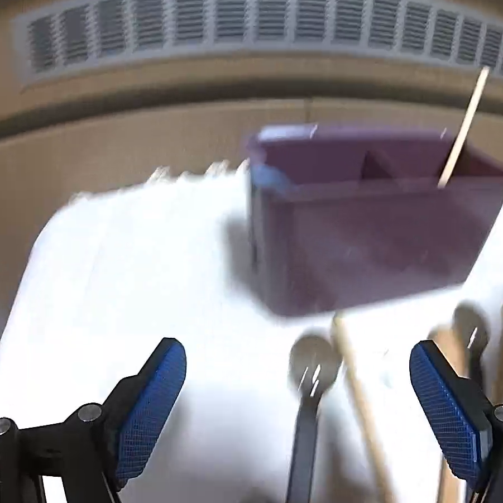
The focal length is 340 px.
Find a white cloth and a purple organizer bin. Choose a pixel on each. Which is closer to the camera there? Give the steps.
White cloth: at (125, 269), depth ≈ 26.1 cm
Purple organizer bin: at (351, 221), depth ≈ 18.9 cm
Comparison: 18.9 < 26.1
Closer: purple organizer bin
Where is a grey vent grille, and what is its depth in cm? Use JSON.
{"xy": [215, 13], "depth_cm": 25.2}
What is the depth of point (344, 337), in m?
0.229
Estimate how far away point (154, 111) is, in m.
0.305
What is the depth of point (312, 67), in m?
0.307
